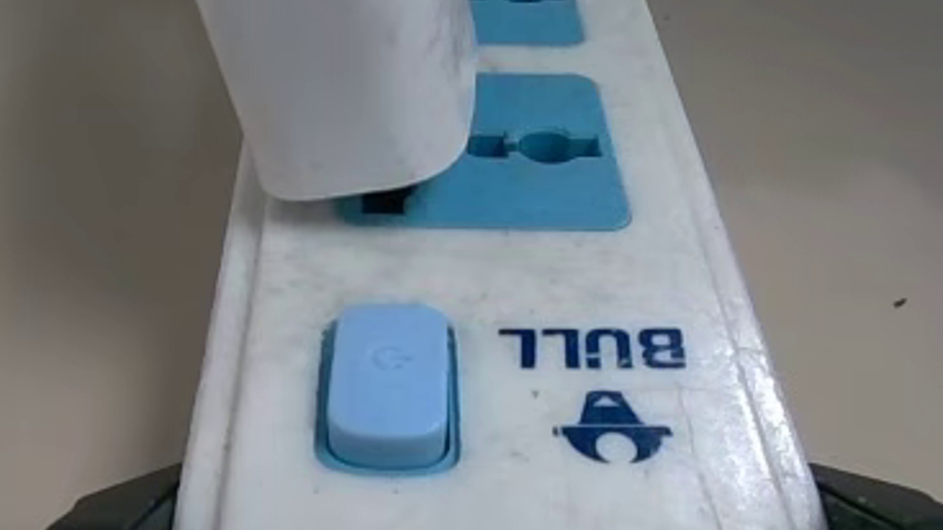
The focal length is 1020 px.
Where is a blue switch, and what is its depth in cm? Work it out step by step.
Position in the image: (386, 384)
Endpoints: (319, 389), (458, 389)
Size in the image = 458 - 319 = 139 px
Real size ≈ 1.2 cm
Distance = focal length * real size / size in the image = 1020 * 1.2 / 139 = 8.8 cm
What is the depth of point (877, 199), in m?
0.171
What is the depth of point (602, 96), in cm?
13.1
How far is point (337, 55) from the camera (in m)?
0.095
